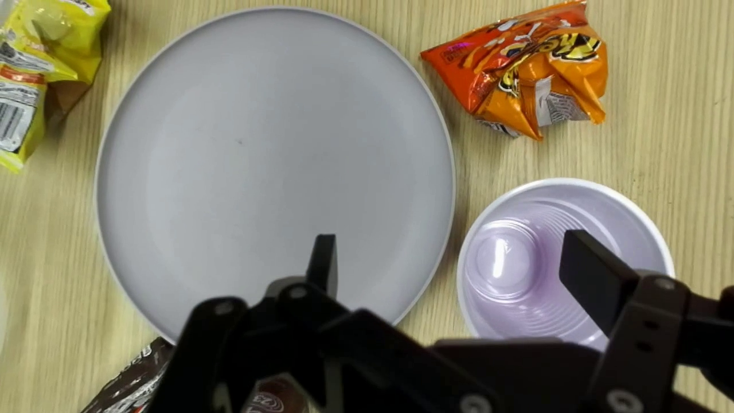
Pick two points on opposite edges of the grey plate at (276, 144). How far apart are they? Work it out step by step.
Physical size ≈ 26.5 cm
Opposite edges: (95, 184), (453, 155)
Size in pixels = √((453 - 95)² + (184 - 155)²) = 359 px
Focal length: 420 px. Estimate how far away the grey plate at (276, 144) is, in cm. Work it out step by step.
Distance from the camera = focal length · physical size / size in pixels = 420 · 26.5 / 359 = 31.0 cm
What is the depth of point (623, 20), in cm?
30.4
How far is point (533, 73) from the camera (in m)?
0.262
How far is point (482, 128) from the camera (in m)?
0.308
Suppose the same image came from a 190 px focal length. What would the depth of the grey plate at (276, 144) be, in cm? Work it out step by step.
Distance from the camera = focal length · physical size / size in pixels = 190 · 26.5 / 359 = 14.0 cm
